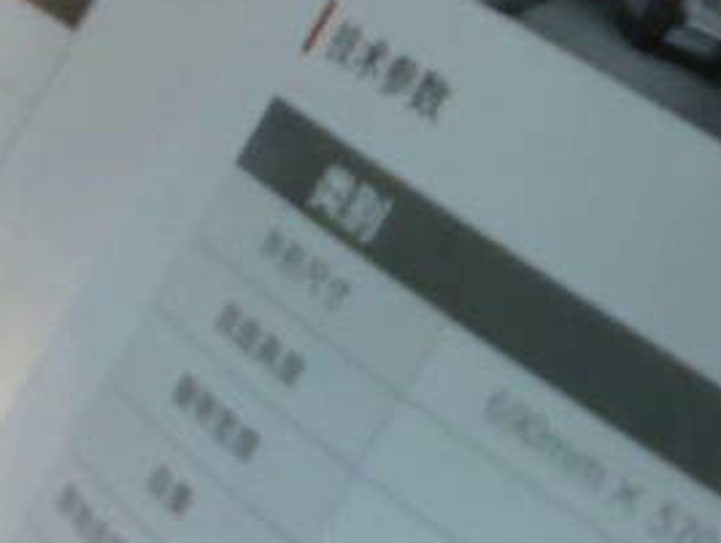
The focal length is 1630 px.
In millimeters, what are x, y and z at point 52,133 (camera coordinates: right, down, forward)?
(-30, -13, 171)

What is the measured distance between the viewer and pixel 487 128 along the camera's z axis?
145mm

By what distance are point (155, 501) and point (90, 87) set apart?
0.042 metres

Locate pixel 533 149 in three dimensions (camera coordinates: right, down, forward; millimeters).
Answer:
(15, -11, 143)

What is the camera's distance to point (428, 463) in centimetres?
14.2

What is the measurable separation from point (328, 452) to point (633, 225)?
3.4 centimetres

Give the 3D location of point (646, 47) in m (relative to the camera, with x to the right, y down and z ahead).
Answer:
(0.024, -0.019, 0.141)

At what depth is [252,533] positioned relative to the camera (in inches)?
5.88

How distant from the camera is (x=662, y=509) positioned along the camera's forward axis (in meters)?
0.133

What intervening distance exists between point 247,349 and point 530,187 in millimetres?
31

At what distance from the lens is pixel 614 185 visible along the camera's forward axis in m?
0.140

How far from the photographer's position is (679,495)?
13.3cm

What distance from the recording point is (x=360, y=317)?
0.147 metres

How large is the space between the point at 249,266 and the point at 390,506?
0.090ft

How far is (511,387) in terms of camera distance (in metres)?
0.140

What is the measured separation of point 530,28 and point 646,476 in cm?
4.1

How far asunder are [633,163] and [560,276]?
11 millimetres

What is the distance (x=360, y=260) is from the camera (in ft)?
0.486
